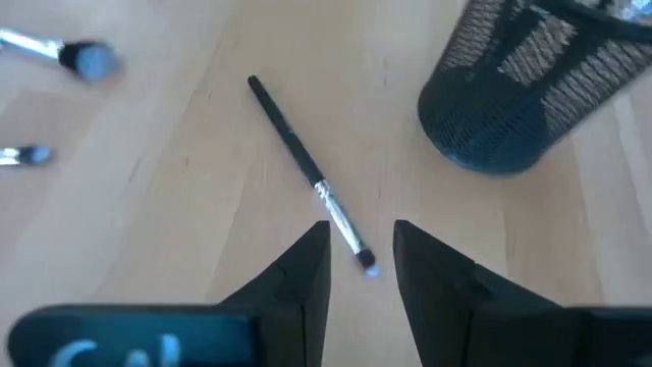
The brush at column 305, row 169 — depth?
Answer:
178 mm
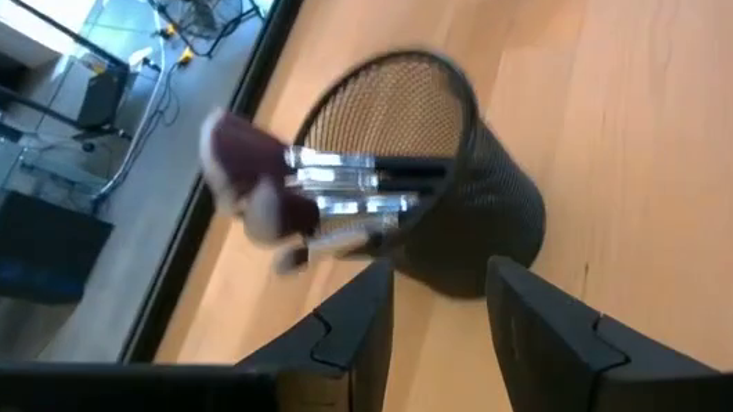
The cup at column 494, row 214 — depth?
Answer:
184 mm
